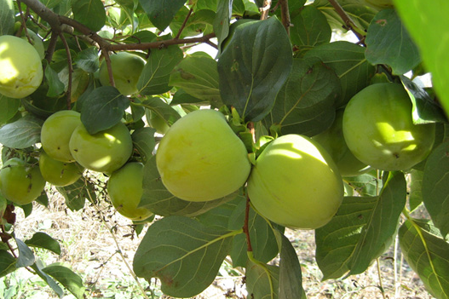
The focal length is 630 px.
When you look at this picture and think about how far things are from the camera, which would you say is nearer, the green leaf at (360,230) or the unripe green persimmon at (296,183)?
the unripe green persimmon
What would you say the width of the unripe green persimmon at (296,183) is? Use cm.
6.5 cm
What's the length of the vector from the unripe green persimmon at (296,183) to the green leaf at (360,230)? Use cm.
16.9 cm
